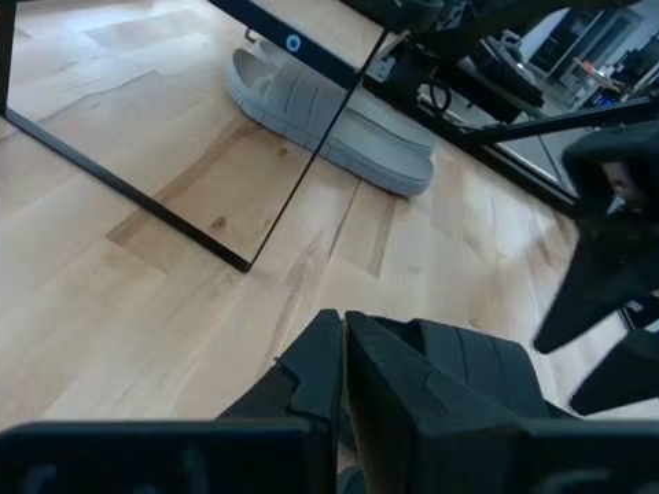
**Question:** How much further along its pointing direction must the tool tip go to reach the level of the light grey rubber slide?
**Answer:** 0.440m

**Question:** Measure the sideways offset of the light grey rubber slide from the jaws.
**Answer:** 0.079m to the right

